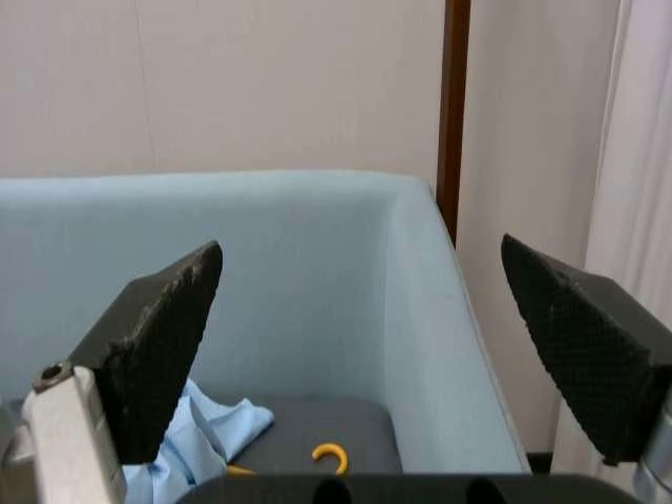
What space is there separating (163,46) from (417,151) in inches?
24.68

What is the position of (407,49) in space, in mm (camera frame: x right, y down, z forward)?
(173, -350, 780)

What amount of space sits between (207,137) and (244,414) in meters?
0.511

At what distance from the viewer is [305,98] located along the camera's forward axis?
80.4 centimetres

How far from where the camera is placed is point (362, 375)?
0.636m

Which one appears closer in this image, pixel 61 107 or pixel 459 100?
pixel 459 100

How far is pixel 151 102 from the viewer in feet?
2.679

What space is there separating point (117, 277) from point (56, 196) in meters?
0.159

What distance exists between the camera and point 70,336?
0.639 m

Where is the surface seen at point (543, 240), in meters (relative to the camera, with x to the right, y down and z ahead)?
(0.493, -0.022, 0.791)

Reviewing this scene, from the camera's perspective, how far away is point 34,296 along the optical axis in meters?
0.625

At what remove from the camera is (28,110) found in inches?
32.49

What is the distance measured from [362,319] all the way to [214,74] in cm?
55.5

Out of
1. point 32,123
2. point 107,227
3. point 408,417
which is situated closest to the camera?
point 408,417

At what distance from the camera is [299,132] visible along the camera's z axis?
2.688 feet

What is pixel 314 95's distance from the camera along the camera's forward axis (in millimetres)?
802

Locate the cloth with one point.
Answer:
(204, 442)

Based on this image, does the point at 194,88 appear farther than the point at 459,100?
Yes
